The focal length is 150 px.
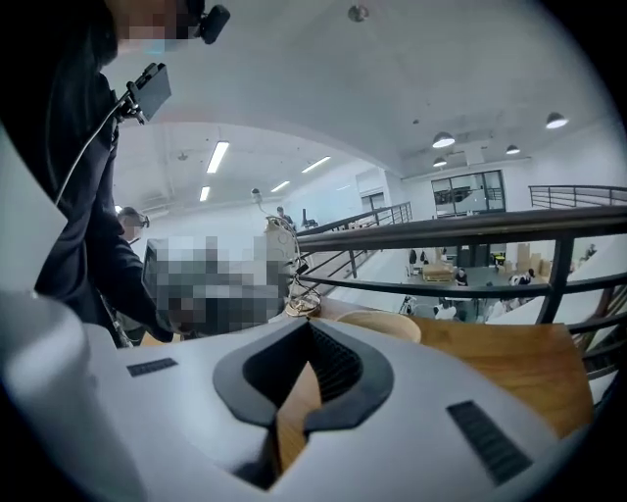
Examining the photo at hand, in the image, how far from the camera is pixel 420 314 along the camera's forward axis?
403.5 centimetres

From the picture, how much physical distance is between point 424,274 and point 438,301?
5.745 feet

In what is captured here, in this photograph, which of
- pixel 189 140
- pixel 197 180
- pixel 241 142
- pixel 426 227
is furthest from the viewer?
pixel 197 180

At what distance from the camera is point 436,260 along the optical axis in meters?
5.85

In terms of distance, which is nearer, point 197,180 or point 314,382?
point 314,382

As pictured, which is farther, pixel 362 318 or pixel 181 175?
pixel 181 175

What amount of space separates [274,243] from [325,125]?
85.23 inches

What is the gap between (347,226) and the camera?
214.7 centimetres

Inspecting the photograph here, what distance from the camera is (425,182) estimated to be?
5.34 m

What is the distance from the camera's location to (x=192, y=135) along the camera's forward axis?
2231 mm

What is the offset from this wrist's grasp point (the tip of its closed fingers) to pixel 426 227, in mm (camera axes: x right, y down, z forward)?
(358, -114, 272)

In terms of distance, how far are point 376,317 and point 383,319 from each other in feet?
0.06

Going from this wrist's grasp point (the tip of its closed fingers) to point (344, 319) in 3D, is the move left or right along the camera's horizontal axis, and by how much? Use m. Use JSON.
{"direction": "right", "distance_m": 0.103}

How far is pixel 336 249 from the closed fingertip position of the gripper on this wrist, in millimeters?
565

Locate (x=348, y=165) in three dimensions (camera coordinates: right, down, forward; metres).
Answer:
(1.422, -3.142, 5.079)

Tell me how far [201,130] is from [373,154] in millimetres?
3888

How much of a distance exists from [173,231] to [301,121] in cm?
578.4

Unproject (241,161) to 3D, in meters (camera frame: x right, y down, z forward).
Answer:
(-2.243, -2.825, 4.149)

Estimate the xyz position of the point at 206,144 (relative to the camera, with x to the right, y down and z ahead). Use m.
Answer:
(-2.588, -2.573, 2.766)

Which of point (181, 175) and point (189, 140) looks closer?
point (189, 140)

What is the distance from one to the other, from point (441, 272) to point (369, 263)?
4.86 m

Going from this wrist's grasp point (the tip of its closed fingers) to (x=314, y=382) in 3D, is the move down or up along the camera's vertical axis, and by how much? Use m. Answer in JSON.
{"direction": "down", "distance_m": 0.284}

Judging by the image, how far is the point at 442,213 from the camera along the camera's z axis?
17.616ft

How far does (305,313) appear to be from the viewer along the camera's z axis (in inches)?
22.48

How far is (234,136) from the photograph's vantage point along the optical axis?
2.93 meters

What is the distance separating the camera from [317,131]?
5.396ft

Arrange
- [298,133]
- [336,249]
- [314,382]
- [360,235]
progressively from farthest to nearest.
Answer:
[298,133] → [336,249] → [360,235] → [314,382]
